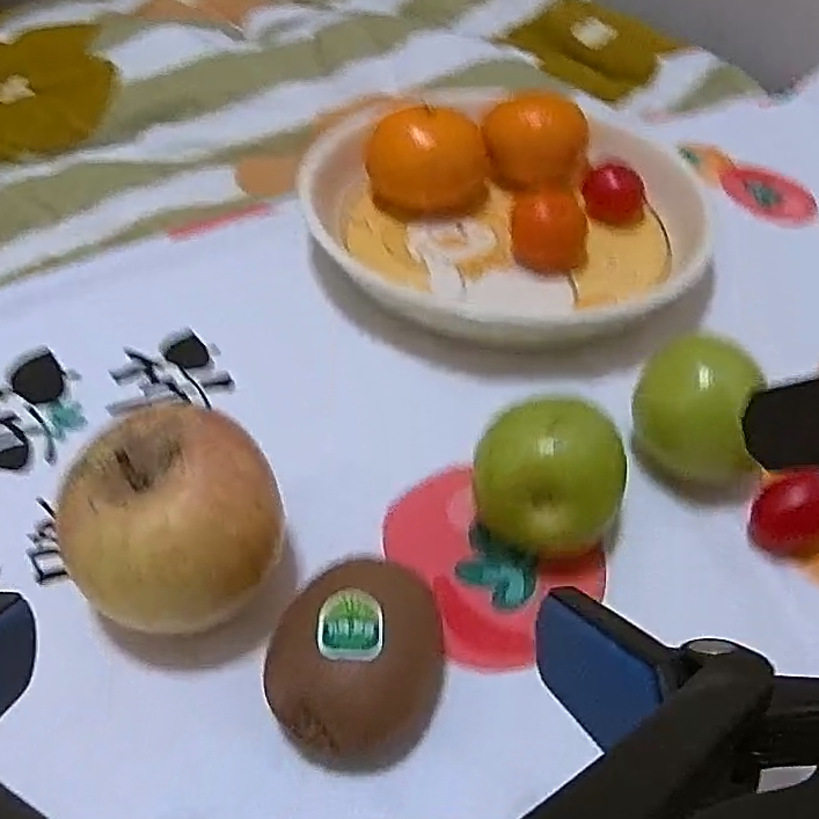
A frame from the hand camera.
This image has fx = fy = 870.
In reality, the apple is 7.0 centimetres wide.
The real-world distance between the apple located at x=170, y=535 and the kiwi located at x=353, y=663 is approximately 6.2 centimetres.
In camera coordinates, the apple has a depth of 23.8 centimetres.
